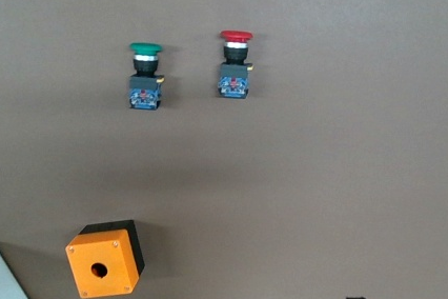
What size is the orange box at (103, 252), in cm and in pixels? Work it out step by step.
True size ~ 9.7 cm
Opposite edges: (100, 223), (109, 295)
Size in the image = sqrt((109 - 100)**2 + (295 - 223)**2) = 73 px
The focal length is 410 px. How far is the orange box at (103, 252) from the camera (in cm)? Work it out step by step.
Depth = focal length * true size / size in the image = 410 * 9.7 / 73 = 54.5 cm
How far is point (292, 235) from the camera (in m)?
0.574
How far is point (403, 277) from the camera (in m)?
0.590
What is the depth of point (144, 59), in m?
0.483
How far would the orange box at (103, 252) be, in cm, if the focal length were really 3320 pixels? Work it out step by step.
Depth = focal length * true size / size in the image = 3320 * 9.7 / 73 = 441.2 cm
